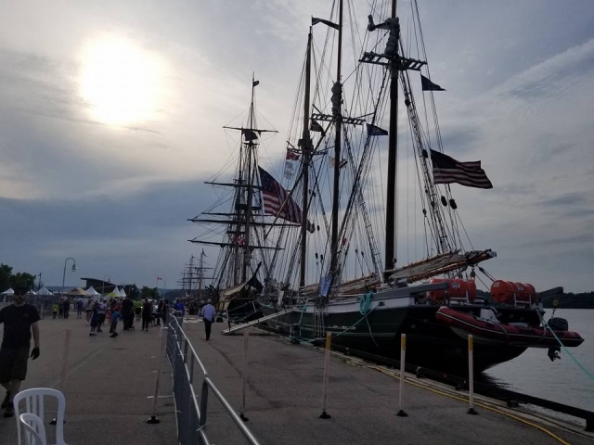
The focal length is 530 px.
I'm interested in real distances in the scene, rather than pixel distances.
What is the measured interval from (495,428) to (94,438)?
18.0 ft

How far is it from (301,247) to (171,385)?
25094mm

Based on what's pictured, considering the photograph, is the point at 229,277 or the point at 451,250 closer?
the point at 451,250

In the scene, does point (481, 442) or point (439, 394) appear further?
point (439, 394)

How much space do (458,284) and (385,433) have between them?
1012 centimetres

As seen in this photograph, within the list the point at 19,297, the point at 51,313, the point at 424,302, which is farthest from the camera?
the point at 51,313

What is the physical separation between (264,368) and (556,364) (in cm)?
2508

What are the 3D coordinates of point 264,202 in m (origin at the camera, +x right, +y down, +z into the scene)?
(-2.31, -1.44, 38.44)

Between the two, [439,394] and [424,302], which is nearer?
[439,394]

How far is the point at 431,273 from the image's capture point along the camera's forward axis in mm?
17516

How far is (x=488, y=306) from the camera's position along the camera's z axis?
52.3 ft

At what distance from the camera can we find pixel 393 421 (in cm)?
797

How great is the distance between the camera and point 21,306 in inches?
315

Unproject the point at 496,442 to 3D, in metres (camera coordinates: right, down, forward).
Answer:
(2.61, 2.89, 6.97)

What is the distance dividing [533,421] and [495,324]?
617 cm

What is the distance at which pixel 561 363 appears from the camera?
106 feet

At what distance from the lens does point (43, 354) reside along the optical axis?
49.0ft

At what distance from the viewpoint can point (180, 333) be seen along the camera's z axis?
9.53 meters

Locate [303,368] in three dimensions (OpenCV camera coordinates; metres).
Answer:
(0.18, 3.79, 13.82)

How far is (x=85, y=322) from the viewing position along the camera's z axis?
111 ft

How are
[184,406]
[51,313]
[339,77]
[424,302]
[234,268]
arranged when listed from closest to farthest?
[184,406]
[424,302]
[339,77]
[51,313]
[234,268]

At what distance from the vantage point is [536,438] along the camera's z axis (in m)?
7.18

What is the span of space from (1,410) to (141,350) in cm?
937
